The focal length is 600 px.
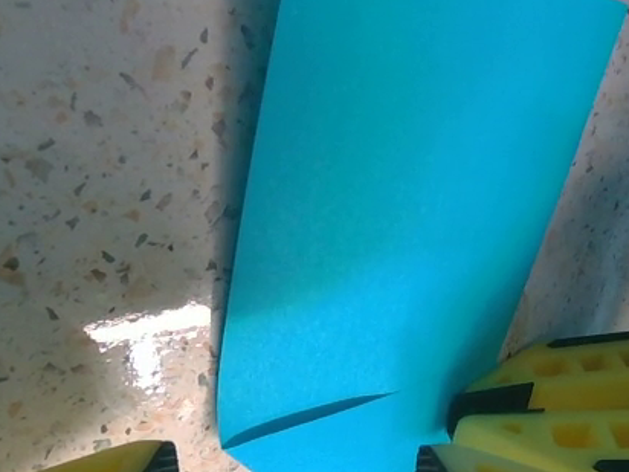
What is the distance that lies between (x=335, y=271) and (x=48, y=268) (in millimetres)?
56

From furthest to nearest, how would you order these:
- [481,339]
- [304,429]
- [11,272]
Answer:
[481,339] → [304,429] → [11,272]

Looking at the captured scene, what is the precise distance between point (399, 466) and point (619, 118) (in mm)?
118

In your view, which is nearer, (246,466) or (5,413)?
(5,413)

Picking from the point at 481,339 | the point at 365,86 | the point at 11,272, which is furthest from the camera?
the point at 481,339

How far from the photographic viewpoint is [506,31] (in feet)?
0.416

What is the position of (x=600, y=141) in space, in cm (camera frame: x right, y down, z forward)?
(8.2, -2.7, 17.5)

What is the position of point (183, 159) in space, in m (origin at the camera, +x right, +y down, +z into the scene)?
(-0.021, -0.012, 0.094)

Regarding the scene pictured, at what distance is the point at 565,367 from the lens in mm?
171

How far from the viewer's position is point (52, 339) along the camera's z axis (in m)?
0.089

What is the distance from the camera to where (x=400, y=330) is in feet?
0.461

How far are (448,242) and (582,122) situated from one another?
0.052m

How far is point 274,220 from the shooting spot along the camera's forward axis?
108 millimetres

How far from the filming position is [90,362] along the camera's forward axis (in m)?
0.095

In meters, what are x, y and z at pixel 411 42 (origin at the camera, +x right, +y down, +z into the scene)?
(0.018, -0.036, 0.113)

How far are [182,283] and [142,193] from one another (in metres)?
0.018

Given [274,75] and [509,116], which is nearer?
[274,75]

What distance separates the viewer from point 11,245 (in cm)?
8.1

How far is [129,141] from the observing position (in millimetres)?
88

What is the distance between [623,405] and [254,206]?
120 mm

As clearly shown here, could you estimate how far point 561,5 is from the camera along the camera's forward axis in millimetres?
134

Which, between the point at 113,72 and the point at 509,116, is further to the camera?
the point at 509,116

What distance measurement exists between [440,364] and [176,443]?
2.92 inches
